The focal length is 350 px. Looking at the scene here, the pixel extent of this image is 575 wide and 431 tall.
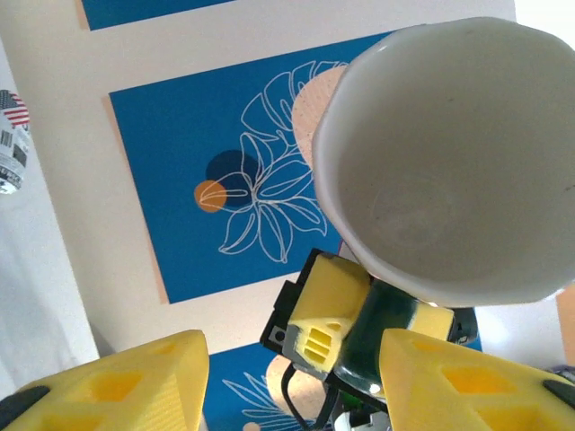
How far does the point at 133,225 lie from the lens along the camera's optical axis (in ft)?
2.206

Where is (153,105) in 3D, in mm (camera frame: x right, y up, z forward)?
(-251, 203, 653)

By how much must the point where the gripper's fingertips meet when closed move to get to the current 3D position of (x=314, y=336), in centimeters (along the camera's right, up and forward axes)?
(1.0, -1.9, 6.4)

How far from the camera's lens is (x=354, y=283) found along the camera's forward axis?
0.501 ft

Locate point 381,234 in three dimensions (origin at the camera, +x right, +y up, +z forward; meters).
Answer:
(0.040, -0.009, 0.152)

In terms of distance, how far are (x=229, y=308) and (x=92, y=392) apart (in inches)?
26.19

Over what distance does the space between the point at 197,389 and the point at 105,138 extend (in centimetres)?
67.4

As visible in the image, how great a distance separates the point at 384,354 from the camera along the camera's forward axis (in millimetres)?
90

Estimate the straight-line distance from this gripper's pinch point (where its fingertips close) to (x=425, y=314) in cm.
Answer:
7.4

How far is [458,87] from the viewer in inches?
4.62

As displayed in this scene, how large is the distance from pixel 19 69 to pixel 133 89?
0.197m

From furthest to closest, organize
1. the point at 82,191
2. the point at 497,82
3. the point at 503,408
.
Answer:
the point at 82,191
the point at 497,82
the point at 503,408

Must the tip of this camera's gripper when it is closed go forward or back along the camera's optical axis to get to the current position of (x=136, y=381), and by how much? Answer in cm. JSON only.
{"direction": "back", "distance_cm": 2.2}

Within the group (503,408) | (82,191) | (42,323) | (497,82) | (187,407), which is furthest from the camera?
(82,191)

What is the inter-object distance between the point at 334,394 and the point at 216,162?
48.7cm

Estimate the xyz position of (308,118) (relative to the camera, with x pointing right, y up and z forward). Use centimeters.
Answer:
(4.0, 18.5, 68.2)

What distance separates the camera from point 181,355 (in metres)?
0.077

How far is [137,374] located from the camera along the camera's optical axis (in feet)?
0.235

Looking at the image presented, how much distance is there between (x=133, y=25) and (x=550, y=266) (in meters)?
0.737

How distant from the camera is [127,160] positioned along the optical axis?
65.9cm

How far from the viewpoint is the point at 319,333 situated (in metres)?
0.155

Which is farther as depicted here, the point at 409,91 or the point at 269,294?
the point at 269,294

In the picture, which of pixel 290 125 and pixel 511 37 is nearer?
pixel 511 37

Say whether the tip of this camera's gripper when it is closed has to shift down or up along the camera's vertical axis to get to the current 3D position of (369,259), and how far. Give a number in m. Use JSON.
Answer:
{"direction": "up", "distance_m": 0.023}

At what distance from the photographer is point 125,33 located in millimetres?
636

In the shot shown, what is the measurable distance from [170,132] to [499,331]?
2.656ft

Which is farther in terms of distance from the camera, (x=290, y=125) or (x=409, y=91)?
(x=290, y=125)
